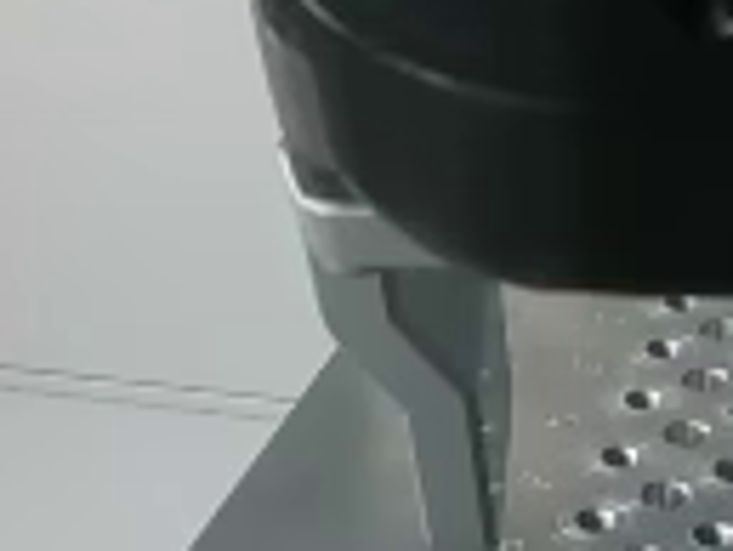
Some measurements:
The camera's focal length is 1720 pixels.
Prompt: Compute the norm of the vector from the surface at (139,468) to the surface at (224,440).
Response: Roughly 8 centimetres

Prompt: Compute the norm of the vector from the surface at (230,298) to the surface at (343,411).
Response: Roughly 124 centimetres

Prompt: Compute the norm of the vector from the surface at (71,59) to the surface at (269,281).
Response: Roughly 24 centimetres

